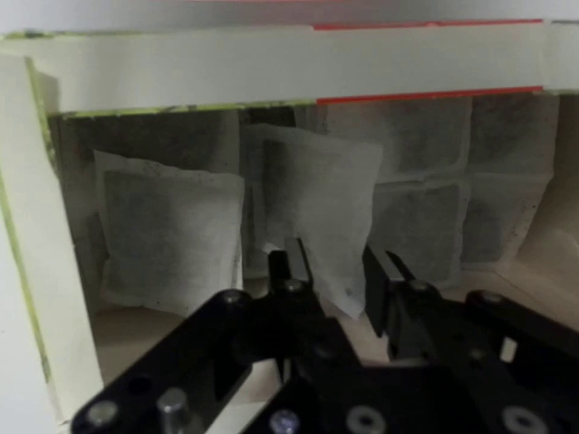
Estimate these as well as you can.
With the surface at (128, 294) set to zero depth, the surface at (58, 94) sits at -11 cm.
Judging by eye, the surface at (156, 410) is 8 cm from the camera.
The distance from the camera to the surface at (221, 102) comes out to 11 cm.
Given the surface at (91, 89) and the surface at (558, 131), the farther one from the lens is the surface at (558, 131).
